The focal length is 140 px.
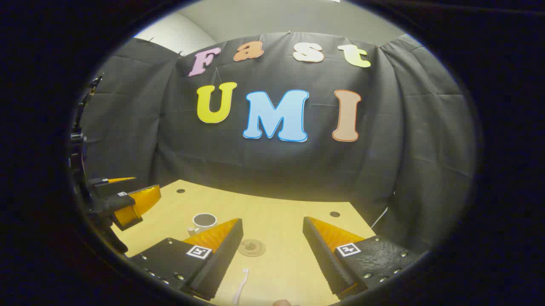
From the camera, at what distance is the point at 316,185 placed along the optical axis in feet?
2.227

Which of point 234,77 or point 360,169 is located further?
point 234,77

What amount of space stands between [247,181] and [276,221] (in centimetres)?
34.5

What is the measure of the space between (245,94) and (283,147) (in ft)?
1.356

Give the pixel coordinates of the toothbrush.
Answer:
(238, 293)

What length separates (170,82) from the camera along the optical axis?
766 millimetres

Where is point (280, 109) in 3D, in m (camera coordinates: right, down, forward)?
(0.040, -0.270, 0.652)

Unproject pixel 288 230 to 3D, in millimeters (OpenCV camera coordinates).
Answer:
(57, 318, 447)

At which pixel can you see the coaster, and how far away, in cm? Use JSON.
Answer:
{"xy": [251, 247], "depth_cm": 34.1}

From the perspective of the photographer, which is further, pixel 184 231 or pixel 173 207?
pixel 173 207

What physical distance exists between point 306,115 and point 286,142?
18.0 centimetres

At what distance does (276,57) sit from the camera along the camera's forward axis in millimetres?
612

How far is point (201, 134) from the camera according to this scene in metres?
0.785

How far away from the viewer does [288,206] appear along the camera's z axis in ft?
2.062

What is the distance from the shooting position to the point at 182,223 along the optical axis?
0.375 meters

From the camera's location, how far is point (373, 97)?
0.512m

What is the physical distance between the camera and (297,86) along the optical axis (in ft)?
2.019

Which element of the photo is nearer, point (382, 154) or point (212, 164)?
point (382, 154)

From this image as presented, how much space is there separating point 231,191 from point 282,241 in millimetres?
524
